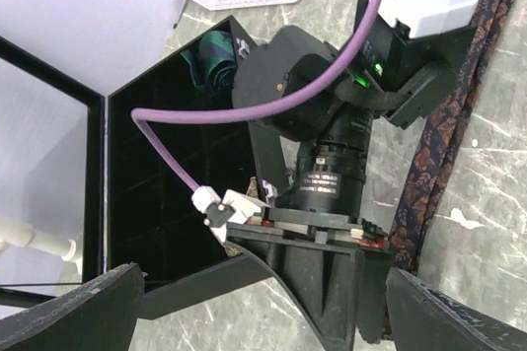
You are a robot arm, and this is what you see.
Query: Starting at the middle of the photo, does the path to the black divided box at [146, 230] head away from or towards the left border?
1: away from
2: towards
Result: 2
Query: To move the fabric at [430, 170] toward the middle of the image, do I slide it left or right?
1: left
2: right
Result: 1
